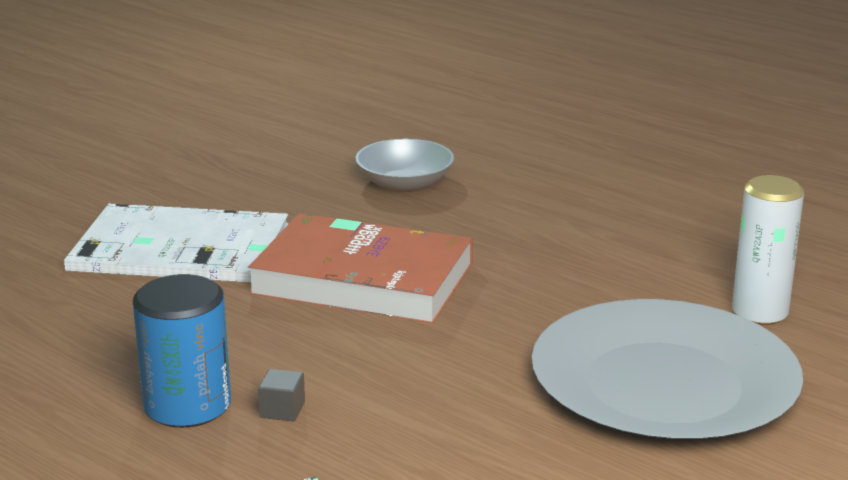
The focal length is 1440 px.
Along the viewing direction, how far away is the plate at (667, 368)? Answer in metres. Tell me briefly.
The plate at (667, 368) sits about 1.3m away.
Along the viewing direction, how far away is the can at (182, 350)? Answer in metres. Tell me briefly.
The can at (182, 350) sits about 1.2m away.
Along the viewing direction, how far away is the book at (362, 267)? Answer in metres. Tell me briefly.
The book at (362, 267) sits about 1.4m away.
Along the viewing direction, how far away is pixel (612, 331)? Answer in metres. Tell me briefly.
Pixel (612, 331) sits about 1.3m away.
Along the viewing direction, how far away is pixel (689, 396)? Answer in metres. Tell me briefly.
Pixel (689, 396) sits about 1.2m away.
Along the viewing direction, how far away is pixel (523, 470)? Answer in metres. Tell me briefly.
Pixel (523, 470) sits about 1.1m away.
How far is it from the book at (362, 267) over to the can at (182, 350)? Answer in metres. Tell me briefly.
approx 0.3m
Say the depth of pixel (275, 195). Answer in metres. Tell me briefly.
Looks like 1.6m.
